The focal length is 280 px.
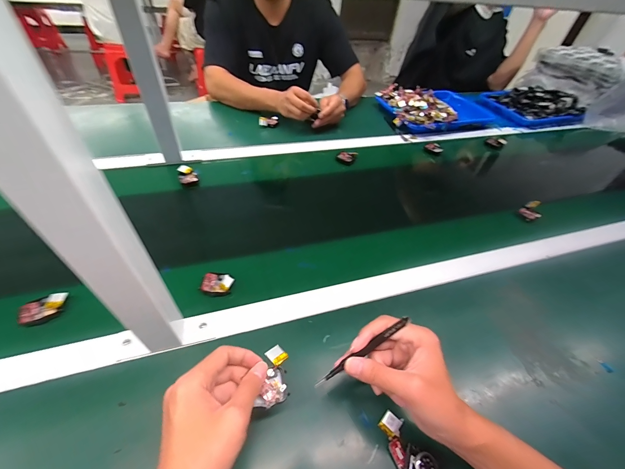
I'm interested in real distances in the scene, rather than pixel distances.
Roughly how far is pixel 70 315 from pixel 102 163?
348 millimetres

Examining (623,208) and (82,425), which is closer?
(82,425)

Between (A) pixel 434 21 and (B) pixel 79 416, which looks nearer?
(B) pixel 79 416

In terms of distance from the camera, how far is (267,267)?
18.55 inches

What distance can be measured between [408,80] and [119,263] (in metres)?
1.218

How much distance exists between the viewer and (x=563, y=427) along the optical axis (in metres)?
0.353

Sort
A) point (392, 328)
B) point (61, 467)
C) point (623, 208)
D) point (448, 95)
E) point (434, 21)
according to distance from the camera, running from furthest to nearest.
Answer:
point (448, 95) > point (434, 21) > point (623, 208) > point (61, 467) > point (392, 328)

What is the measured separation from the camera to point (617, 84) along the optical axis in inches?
37.56

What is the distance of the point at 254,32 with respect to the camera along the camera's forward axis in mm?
878

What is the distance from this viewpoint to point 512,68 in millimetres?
1078

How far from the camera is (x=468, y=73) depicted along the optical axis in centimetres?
119.9

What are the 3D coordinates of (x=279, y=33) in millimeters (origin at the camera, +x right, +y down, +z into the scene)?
(-105, -650, 901)

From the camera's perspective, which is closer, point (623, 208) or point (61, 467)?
point (61, 467)

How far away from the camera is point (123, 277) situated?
247mm

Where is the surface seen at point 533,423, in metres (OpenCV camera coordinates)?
(0.283, 0.242, 0.357)

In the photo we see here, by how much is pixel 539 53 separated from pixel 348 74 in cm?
79.8

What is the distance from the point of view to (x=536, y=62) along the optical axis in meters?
1.092

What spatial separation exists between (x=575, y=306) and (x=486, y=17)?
110.3cm

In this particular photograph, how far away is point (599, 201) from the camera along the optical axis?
0.716 metres

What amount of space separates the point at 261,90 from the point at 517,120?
843 millimetres

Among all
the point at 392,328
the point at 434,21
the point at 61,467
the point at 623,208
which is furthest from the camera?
the point at 434,21

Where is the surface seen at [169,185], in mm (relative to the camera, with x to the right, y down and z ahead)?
(-335, -114, 654)

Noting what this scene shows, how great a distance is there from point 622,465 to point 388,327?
33.6cm
